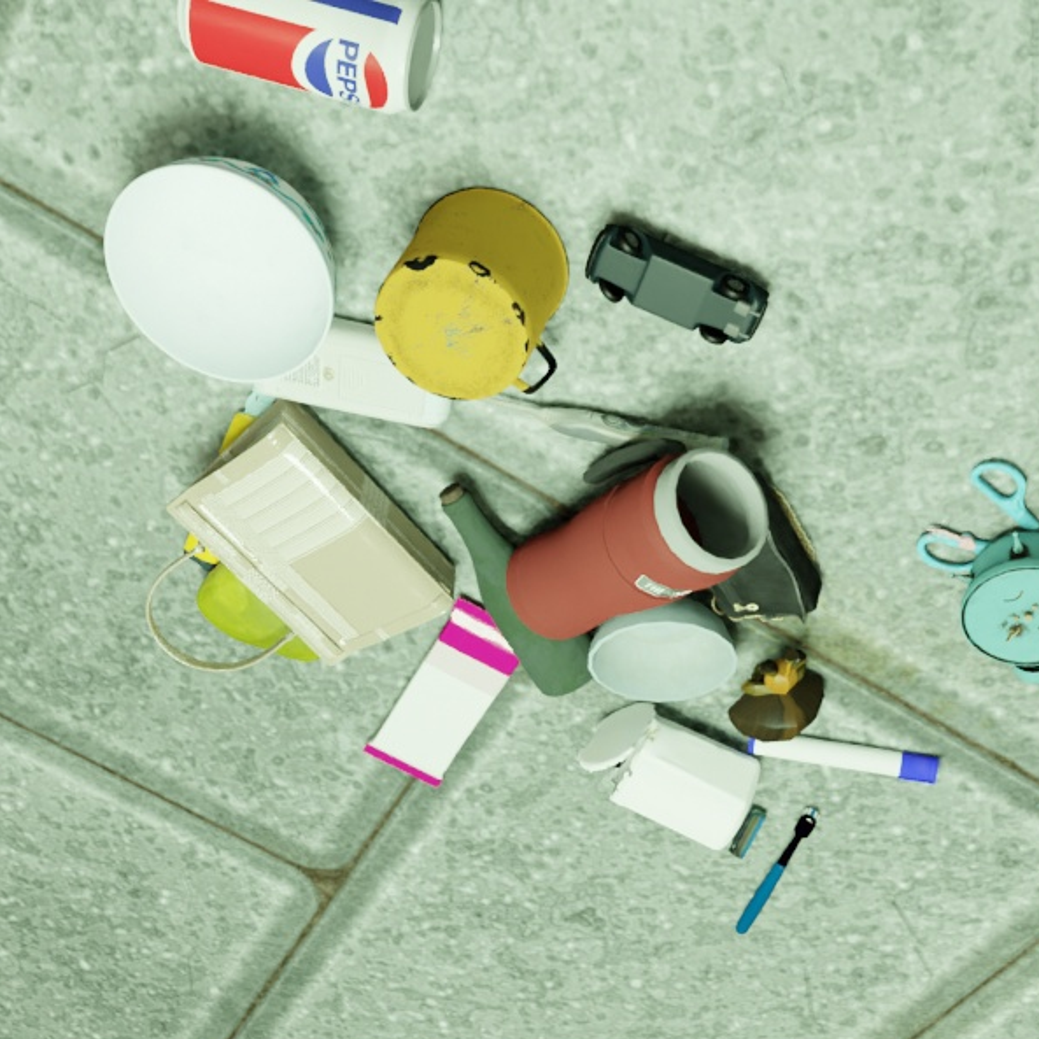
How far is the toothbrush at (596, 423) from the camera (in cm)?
106.7
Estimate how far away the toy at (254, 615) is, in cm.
120.7
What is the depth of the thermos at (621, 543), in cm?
105.3
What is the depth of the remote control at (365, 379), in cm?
106.7
